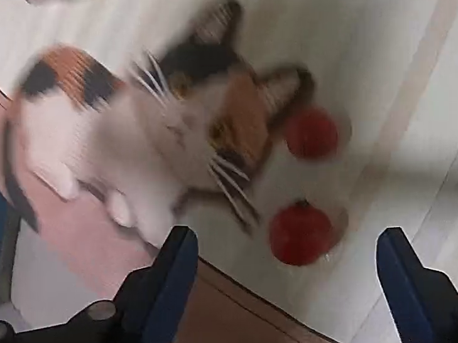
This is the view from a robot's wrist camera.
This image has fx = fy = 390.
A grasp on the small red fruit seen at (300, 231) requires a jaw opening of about 3.4 cm.
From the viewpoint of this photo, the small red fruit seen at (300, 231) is 18.7 cm away.
